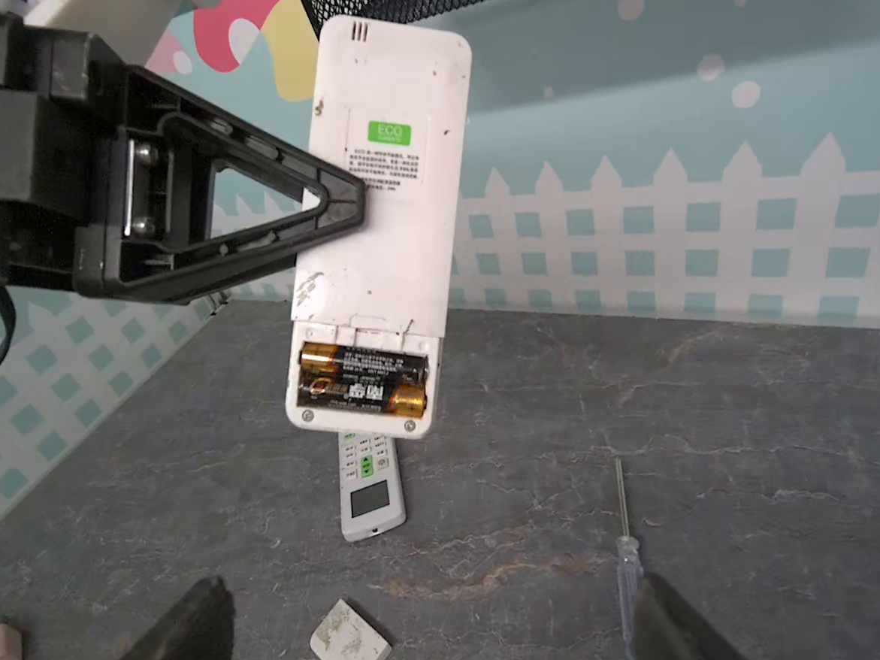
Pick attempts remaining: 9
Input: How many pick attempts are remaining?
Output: 9 attempts
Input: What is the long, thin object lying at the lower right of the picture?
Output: A screwdriver
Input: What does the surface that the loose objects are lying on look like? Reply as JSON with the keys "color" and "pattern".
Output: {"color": "dark grey", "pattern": "stone-like veins"}
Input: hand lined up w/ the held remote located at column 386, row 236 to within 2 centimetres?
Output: no
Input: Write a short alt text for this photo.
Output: Gripper holding a remote with exposed batteries
